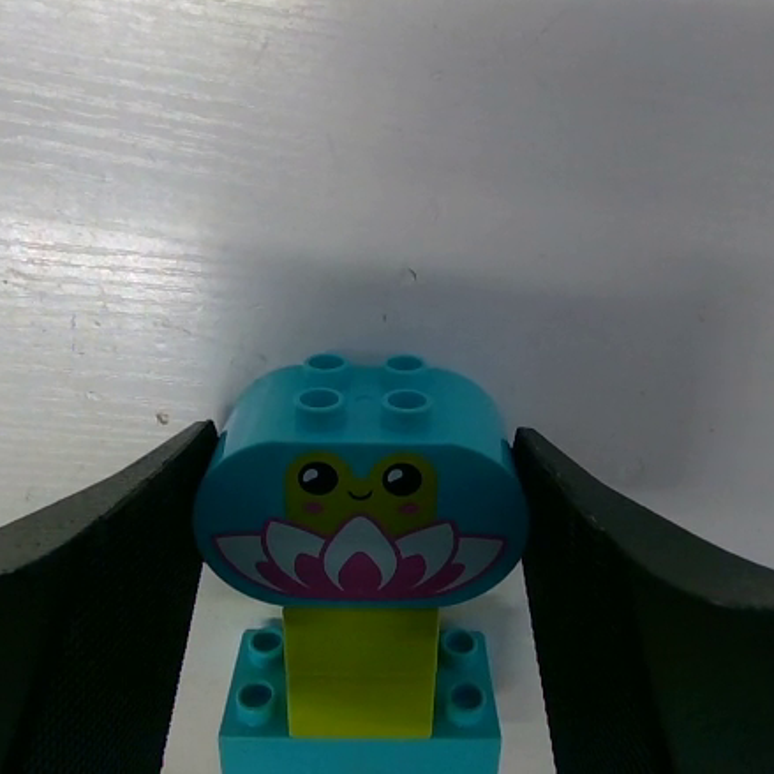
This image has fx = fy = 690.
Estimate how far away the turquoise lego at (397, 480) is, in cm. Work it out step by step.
Real size: about 5.5 cm
Endpoints: (205, 477), (517, 483)
Apparent size = sqrt((517 - 205)^2 + (483 - 477)^2) = 312 px
Distance = focal length * real size / apparent size = 690 * 5.5 / 312 = 12.2 cm
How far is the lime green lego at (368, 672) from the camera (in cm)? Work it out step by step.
Real size: about 3.1 cm
Endpoints: (286, 672), (436, 672)
Apparent size = 436 - 286 = 150 px
Distance = focal length * real size / apparent size = 690 * 3.1 / 150 = 14.3 cm
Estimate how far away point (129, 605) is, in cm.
9.8
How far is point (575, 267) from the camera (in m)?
0.139
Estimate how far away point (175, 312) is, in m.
0.144
